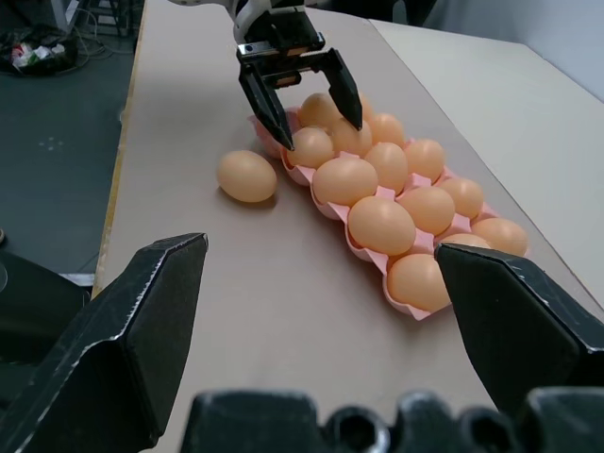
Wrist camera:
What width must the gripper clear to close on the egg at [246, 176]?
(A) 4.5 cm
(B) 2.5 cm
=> (A)
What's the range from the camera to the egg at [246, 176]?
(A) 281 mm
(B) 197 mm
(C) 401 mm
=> (A)
